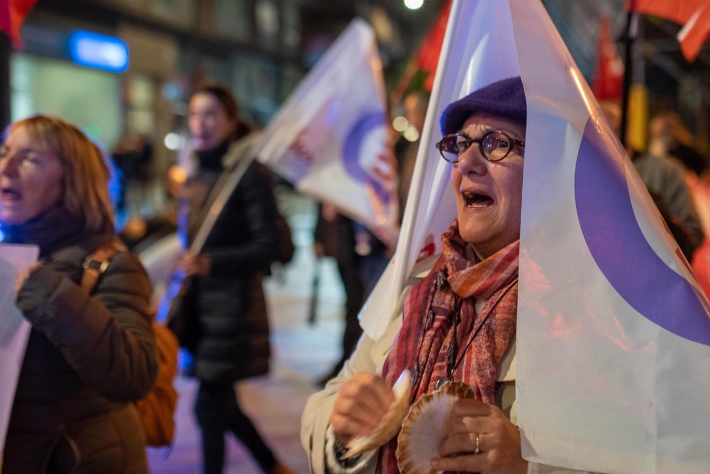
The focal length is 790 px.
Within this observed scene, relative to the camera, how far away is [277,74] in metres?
33.5

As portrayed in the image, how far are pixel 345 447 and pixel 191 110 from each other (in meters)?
2.75

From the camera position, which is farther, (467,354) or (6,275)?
(6,275)

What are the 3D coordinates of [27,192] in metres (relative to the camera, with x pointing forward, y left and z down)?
(2.33, 0.97, -0.13)

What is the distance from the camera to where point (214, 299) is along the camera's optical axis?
12.6ft

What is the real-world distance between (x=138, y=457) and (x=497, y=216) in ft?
4.64

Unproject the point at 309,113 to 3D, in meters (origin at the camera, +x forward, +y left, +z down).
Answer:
(4.31, 0.25, -0.68)

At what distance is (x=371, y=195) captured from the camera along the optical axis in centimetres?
457

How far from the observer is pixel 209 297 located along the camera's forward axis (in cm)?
385

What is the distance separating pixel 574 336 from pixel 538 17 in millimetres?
635

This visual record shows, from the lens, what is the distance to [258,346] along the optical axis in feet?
12.7

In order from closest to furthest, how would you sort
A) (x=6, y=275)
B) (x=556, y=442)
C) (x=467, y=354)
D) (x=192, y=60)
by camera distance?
(x=556, y=442)
(x=467, y=354)
(x=6, y=275)
(x=192, y=60)

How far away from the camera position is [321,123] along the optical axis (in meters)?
4.42

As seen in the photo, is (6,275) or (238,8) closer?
(6,275)

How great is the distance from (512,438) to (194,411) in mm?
2662

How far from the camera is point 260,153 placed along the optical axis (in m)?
4.01

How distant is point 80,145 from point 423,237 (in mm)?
1190

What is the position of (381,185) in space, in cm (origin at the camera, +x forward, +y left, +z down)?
(461, -16, -30)

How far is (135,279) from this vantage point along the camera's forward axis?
2398mm

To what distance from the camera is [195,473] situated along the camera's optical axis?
4528 mm

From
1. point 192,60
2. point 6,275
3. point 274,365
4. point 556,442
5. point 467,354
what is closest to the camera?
point 556,442

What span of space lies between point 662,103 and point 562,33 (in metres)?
10.6

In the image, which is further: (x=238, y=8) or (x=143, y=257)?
(x=238, y=8)
